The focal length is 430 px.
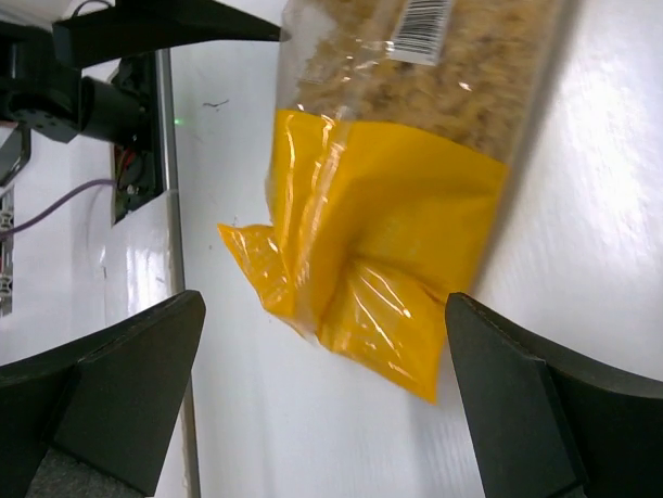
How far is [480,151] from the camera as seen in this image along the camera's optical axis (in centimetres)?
20.6

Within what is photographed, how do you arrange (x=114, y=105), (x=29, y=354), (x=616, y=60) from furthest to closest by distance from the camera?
(x=29, y=354) → (x=114, y=105) → (x=616, y=60)

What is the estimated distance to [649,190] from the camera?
192mm

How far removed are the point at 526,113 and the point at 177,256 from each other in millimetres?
346

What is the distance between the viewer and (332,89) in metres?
0.222

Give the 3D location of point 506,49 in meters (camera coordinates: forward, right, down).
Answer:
(0.204, 0.085, -0.097)

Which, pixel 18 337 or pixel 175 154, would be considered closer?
pixel 175 154

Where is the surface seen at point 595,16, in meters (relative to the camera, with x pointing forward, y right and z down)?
(0.211, 0.134, -0.118)

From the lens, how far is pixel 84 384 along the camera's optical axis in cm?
8.3

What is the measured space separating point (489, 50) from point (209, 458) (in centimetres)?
38.0

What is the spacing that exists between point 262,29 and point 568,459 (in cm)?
25.9

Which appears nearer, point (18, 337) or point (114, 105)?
point (114, 105)

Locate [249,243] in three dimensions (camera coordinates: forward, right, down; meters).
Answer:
(0.264, -0.051, -0.003)

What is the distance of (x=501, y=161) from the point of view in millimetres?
211

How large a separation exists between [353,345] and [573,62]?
0.619ft

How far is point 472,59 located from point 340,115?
0.070 m

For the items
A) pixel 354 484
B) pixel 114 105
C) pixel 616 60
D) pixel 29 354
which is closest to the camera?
pixel 616 60

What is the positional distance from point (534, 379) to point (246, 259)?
204 millimetres

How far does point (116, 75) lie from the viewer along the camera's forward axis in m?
0.536

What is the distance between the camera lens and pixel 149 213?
46.7cm

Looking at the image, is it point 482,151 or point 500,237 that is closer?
point 482,151

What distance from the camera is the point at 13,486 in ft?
0.228

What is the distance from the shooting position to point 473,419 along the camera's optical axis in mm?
120
